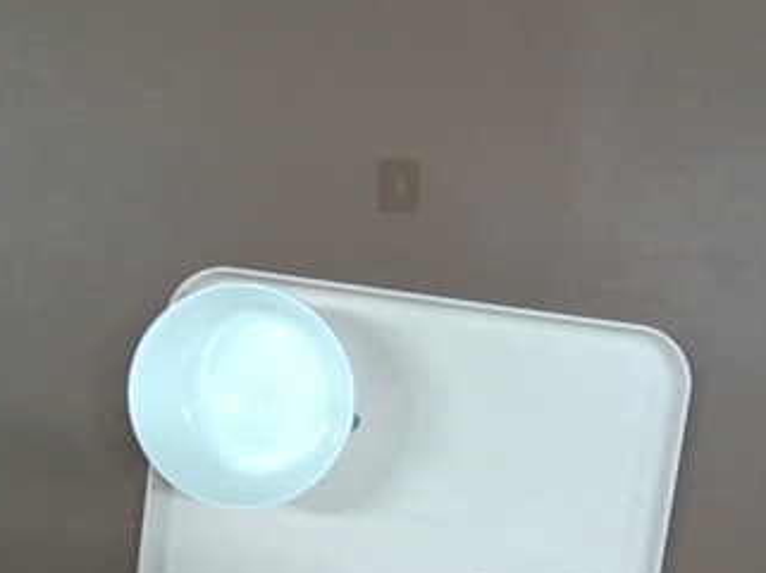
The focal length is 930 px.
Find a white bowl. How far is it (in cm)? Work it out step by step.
Location: (242, 387)
Edge pixels: (130, 396), (354, 396)
Span in pixels = 354 - 130 = 224 px
Real span ≈ 11.8 cm
Distance from the camera = focal length * real span / span in pixels = 930 * 11.8 / 224 = 49.0 cm
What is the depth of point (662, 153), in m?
0.533
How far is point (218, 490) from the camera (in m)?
0.506
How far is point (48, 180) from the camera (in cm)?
52.9
